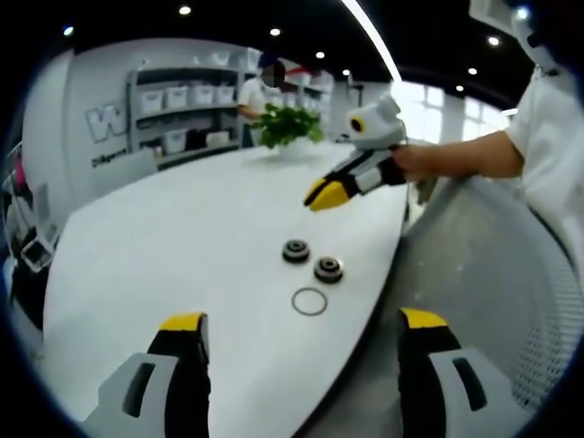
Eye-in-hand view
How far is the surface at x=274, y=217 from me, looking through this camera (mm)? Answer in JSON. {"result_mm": 425}
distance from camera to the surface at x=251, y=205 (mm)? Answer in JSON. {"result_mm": 474}
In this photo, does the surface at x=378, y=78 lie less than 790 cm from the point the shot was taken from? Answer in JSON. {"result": true}
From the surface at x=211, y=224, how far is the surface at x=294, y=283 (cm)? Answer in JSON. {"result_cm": 24.3}
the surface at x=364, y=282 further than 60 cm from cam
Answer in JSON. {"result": false}
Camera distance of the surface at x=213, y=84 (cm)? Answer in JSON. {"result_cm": 206.3}
